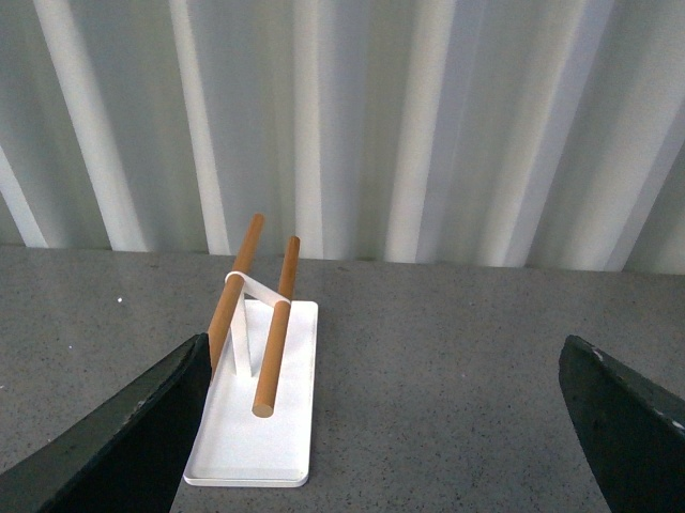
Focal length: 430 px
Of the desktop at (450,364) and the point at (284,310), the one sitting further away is the desktop at (450,364).
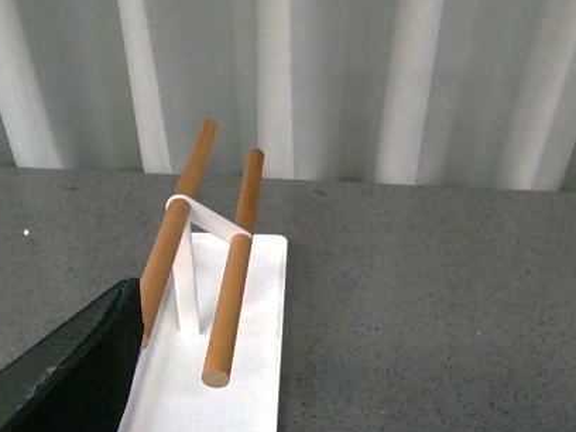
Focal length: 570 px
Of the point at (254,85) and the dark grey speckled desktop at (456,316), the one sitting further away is the point at (254,85).
